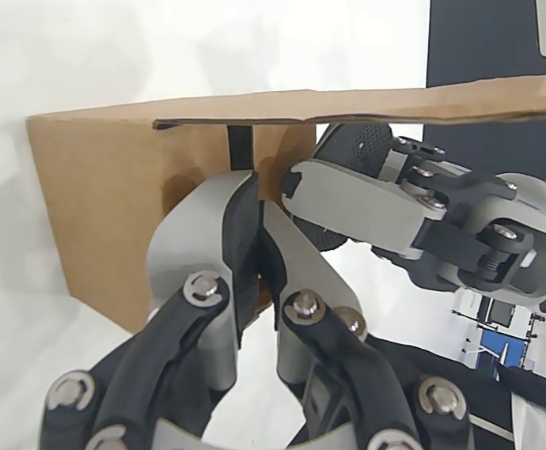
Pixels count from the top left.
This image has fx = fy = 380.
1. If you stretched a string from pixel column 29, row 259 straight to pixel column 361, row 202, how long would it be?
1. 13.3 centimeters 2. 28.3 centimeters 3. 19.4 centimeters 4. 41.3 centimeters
1
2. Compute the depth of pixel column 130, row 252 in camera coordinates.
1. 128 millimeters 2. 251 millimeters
1
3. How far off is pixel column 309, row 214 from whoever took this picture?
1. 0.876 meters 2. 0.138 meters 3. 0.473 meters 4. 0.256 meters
2
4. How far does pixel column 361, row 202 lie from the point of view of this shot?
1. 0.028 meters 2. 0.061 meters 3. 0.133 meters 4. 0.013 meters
3
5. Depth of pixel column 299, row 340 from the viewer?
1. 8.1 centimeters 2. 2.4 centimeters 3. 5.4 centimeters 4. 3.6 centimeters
1
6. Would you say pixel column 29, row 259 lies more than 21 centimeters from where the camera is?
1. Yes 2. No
2
